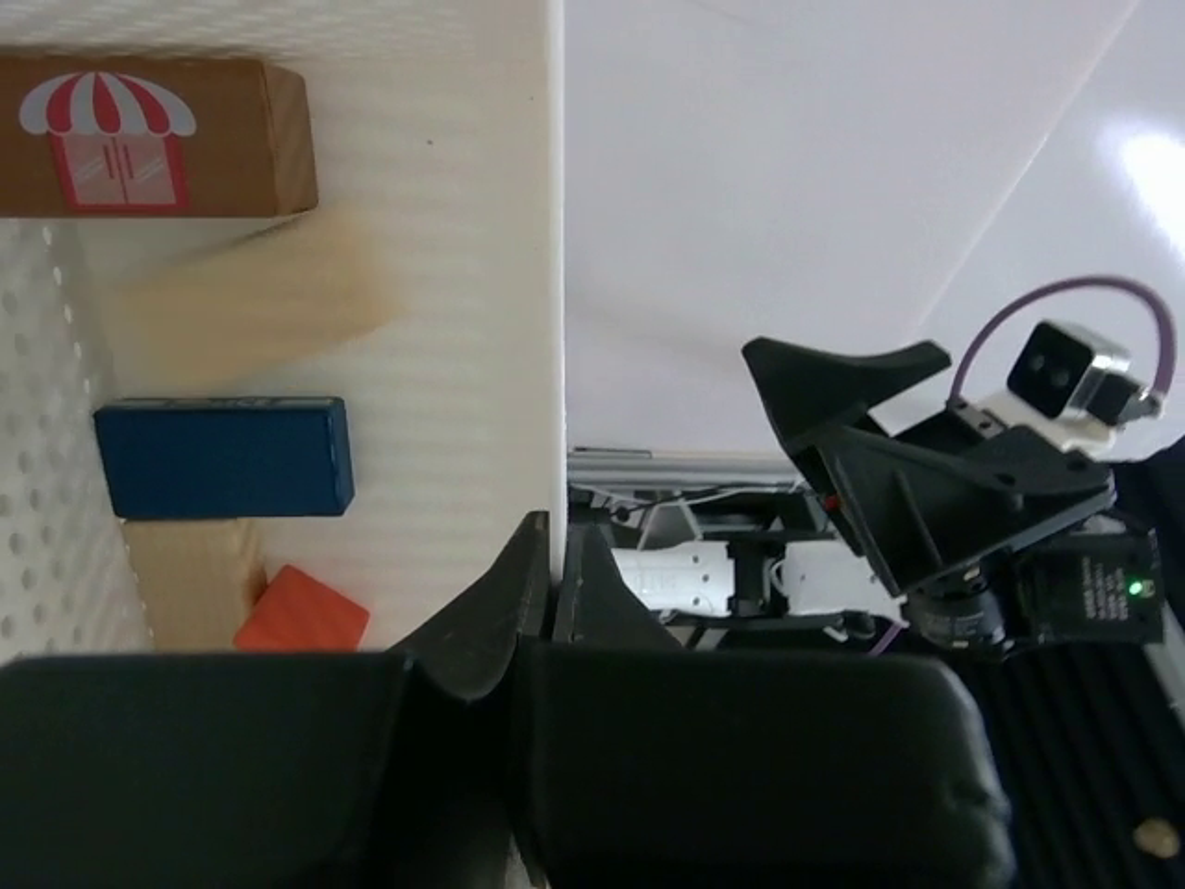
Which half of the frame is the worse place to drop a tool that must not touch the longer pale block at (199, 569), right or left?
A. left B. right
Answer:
A
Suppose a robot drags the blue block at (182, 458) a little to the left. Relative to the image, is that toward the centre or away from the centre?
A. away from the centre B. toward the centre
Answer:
A
